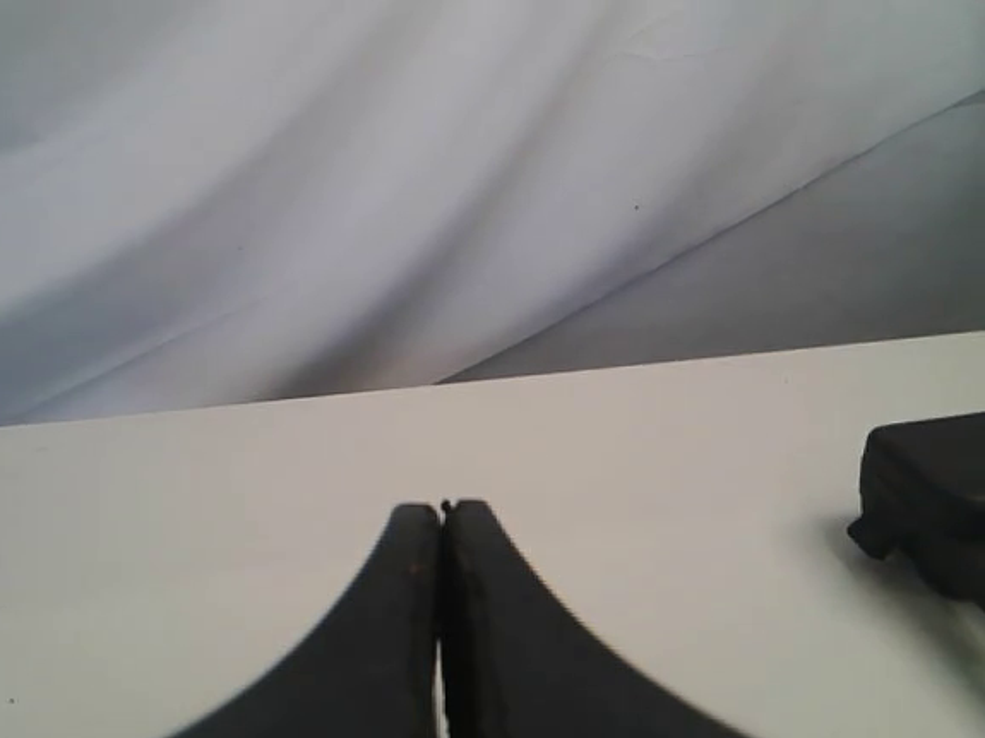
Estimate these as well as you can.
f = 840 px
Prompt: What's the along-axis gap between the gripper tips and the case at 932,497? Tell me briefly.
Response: Looking down the gripper's axis, the fingertips are behind the case at 932,497 by 0.254 meters.

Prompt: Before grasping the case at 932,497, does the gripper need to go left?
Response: No.

